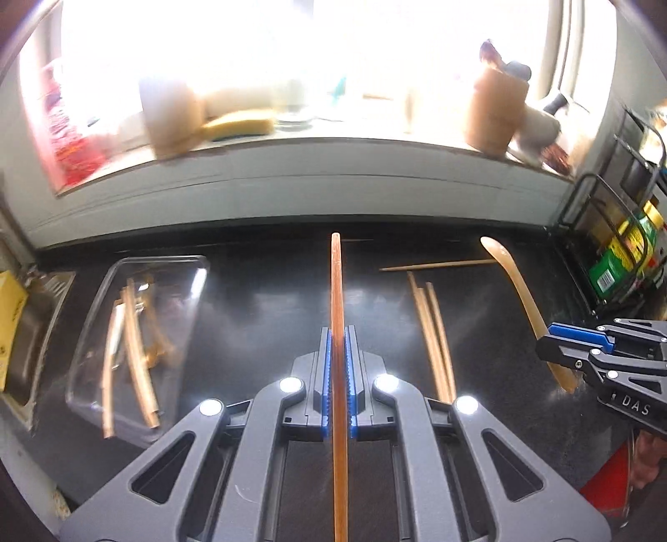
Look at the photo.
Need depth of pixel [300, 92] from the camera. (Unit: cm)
29.8 centimeters
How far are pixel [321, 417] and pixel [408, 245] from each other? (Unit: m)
0.388 meters
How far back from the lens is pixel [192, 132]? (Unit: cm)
28.0 centimeters
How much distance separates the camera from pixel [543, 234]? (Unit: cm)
42.6 centimeters
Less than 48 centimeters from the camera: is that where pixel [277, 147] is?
Yes
